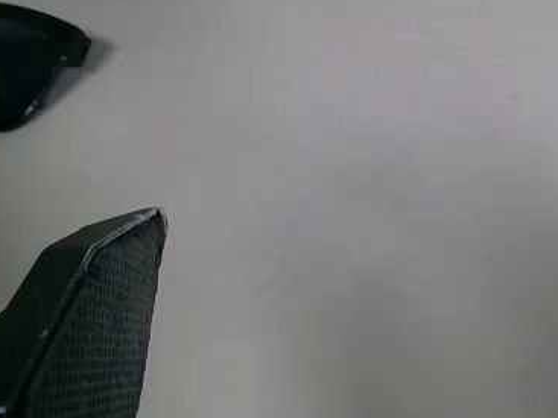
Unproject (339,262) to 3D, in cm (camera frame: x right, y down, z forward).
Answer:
(1.9, 1.6, 18.3)

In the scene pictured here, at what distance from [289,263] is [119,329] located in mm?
109

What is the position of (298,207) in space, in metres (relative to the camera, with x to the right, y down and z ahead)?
(0.007, -0.001, 0.199)

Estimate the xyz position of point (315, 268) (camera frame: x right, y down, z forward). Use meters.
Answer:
(0.011, 0.018, 0.184)

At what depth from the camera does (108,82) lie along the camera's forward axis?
250mm

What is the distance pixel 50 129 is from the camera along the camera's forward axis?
0.790 feet

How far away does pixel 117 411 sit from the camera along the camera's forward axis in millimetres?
78

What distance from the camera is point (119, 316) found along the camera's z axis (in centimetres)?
8.0

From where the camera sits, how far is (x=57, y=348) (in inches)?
2.48

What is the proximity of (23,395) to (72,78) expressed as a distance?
8.66 inches

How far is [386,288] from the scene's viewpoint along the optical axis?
172mm

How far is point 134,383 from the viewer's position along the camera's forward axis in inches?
3.34

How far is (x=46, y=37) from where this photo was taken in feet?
0.797

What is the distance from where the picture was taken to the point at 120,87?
0.248m
